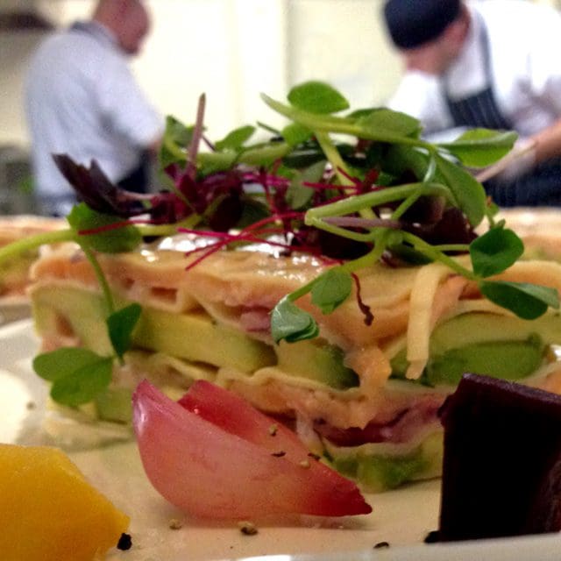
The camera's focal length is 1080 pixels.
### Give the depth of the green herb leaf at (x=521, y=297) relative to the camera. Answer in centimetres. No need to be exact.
That's 18 centimeters.

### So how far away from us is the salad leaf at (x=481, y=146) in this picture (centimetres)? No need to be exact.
It's 21 centimeters away.

